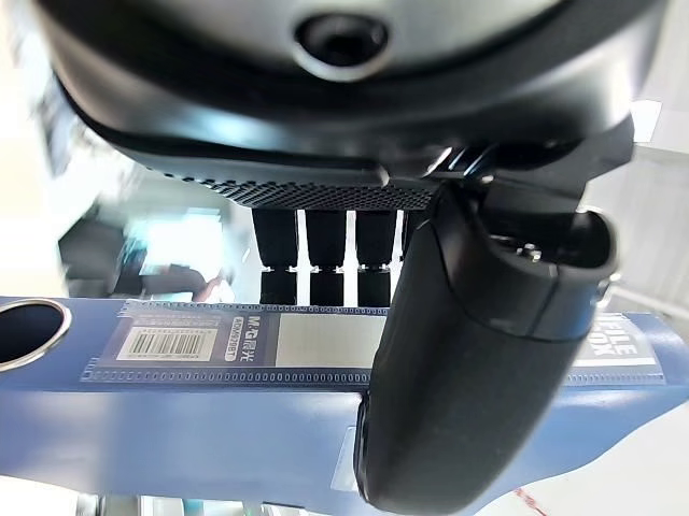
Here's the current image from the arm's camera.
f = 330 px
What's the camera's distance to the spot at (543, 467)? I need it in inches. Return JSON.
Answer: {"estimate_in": 5.6}
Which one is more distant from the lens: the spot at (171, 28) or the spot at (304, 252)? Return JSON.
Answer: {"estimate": "spot at (304, 252)"}
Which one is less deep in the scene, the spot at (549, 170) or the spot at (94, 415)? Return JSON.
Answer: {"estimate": "spot at (549, 170)"}
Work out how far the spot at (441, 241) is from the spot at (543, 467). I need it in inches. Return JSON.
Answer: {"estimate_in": 5.4}
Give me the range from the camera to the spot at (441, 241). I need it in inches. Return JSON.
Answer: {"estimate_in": 2.4}
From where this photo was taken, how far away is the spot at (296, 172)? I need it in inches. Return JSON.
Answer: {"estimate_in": 2.6}
